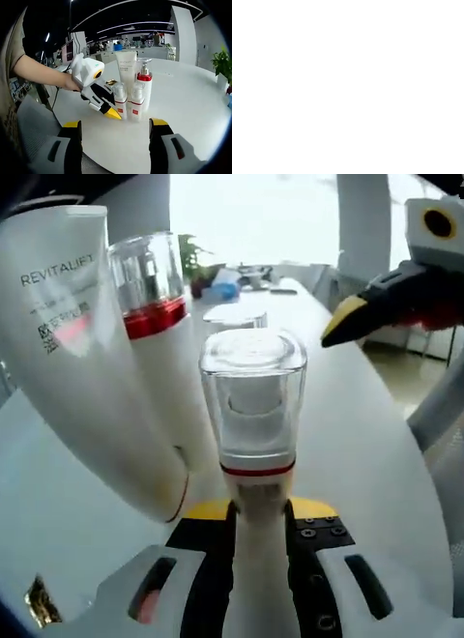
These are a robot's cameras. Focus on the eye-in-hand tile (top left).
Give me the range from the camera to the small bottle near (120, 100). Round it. approx. 17 cm
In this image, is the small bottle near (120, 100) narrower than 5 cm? yep
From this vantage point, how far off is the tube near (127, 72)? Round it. approx. 20 cm
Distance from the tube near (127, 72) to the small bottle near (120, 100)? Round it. approx. 8 cm
